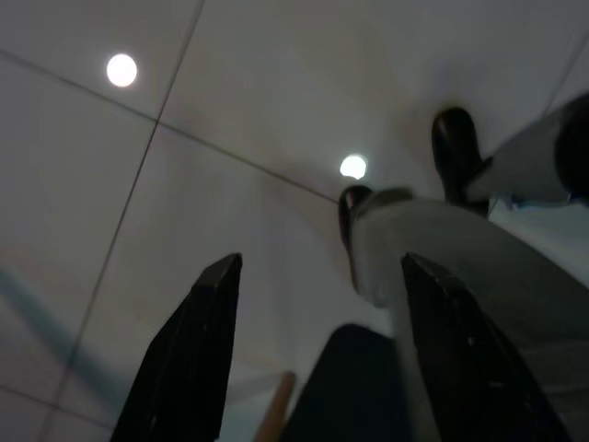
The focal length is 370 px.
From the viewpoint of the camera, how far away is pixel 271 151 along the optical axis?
61.8cm

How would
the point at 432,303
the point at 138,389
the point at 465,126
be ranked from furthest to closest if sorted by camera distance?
the point at 465,126 > the point at 432,303 > the point at 138,389

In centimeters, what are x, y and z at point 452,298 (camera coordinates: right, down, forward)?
(3.6, 1.8, 8.4)

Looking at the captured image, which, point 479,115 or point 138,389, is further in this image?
point 479,115

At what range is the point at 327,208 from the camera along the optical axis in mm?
637

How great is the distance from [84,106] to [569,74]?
2.646ft

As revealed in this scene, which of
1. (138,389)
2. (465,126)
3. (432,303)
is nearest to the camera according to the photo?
(138,389)

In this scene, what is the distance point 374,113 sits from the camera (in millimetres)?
606

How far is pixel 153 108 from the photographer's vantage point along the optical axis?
2.001 ft

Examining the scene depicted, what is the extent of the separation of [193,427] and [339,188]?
1.883 ft

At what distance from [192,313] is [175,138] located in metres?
0.589

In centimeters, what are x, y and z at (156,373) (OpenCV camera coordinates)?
(-2.6, 2.9, 6.9)

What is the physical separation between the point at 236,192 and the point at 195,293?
0.557m

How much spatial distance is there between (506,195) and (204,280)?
481 mm

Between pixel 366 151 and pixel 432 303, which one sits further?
pixel 366 151

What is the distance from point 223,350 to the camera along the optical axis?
0.292ft

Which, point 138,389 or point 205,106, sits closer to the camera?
point 138,389

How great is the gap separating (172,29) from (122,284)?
0.445 meters

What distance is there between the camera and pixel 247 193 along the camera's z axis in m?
0.632

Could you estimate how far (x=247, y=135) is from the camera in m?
0.613

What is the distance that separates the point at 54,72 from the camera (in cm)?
60.1

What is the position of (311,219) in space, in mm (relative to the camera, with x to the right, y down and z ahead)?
(29, -4, 640)

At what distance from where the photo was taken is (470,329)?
0.253ft
